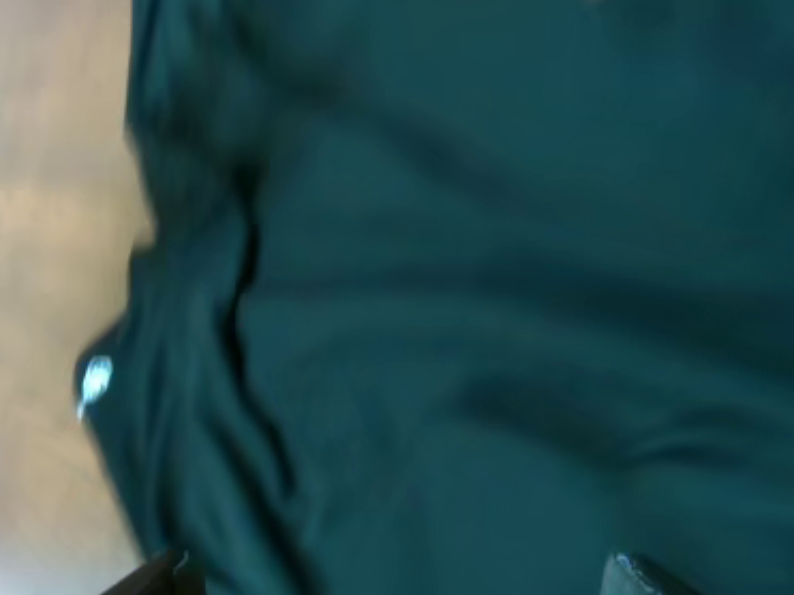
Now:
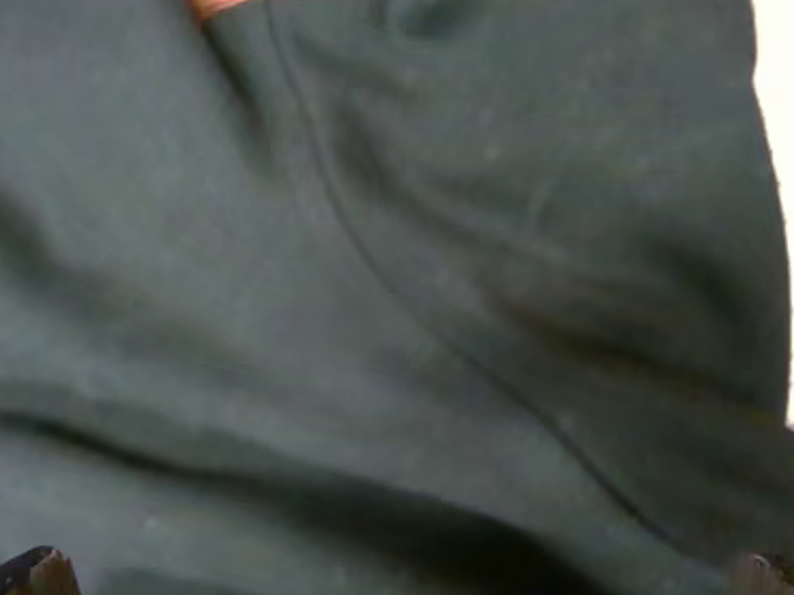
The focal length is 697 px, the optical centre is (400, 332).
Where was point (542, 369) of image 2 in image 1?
out of view
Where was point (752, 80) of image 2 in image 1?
out of view
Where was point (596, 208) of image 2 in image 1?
out of view
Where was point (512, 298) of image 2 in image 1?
out of view
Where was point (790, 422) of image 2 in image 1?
out of view
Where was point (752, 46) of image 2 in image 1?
out of view
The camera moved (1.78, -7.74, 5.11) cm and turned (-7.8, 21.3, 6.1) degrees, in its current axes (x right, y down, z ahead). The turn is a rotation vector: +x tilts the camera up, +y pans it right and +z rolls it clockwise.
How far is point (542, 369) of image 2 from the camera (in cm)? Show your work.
Match in image 1: out of view, so can't triangulate
Estimated depth ≈ 15.8 cm
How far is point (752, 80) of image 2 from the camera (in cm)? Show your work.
Match in image 1: out of view, so can't triangulate
Estimated depth ≈ 14.5 cm
